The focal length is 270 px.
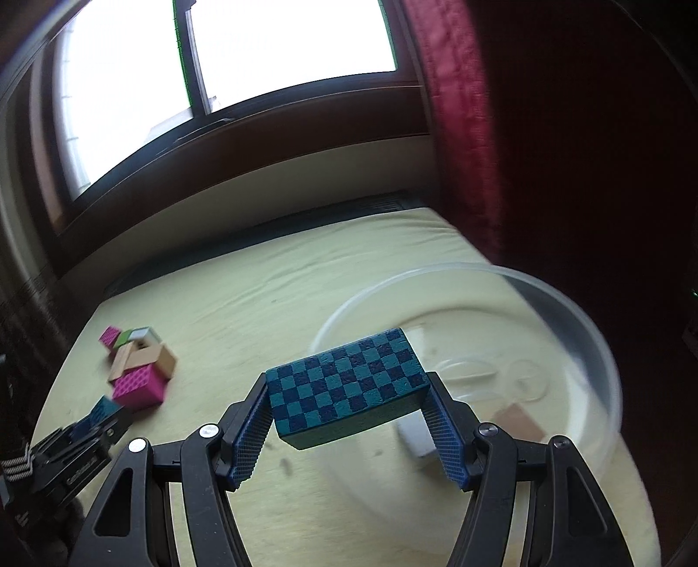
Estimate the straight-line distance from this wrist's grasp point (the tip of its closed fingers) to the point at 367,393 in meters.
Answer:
0.038

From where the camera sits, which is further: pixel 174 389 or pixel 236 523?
pixel 174 389

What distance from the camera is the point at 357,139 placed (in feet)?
1.462

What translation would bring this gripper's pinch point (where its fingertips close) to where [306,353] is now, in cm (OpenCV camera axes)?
(-4.0, 0.5, 10.1)

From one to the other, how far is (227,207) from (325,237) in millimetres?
251

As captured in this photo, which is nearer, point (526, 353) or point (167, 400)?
point (526, 353)

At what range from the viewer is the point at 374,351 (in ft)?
0.337

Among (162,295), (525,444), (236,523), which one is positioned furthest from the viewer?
(162,295)

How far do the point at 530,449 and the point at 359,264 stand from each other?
0.279 meters

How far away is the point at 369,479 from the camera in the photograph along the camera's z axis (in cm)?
13.9

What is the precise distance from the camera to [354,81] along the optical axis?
45.9 centimetres

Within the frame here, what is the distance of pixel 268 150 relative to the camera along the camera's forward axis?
0.430m

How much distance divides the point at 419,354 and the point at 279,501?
15.1 centimetres

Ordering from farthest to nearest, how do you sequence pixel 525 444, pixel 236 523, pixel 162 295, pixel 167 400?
pixel 162 295 → pixel 167 400 → pixel 236 523 → pixel 525 444

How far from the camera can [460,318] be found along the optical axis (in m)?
0.225

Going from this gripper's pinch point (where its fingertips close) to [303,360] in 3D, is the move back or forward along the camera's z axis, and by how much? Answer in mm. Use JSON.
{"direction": "back", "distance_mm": 26}

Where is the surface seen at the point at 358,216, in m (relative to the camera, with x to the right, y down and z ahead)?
(0.013, -0.153, 0.440)

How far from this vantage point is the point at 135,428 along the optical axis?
183 millimetres

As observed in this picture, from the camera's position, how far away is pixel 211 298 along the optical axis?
0.330 metres

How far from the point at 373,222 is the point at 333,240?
75 millimetres

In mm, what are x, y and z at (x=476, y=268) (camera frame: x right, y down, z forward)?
(122, -37, 240)

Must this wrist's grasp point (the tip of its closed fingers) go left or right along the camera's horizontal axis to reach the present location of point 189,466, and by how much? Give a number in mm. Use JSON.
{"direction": "left", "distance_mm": 45}

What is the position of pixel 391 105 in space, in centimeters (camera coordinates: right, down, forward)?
(7.8, -38.6, 40.6)

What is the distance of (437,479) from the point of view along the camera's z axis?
0.130 metres

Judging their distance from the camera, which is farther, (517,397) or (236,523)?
(517,397)

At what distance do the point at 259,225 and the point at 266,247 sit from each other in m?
0.131

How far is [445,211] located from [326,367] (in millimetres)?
461
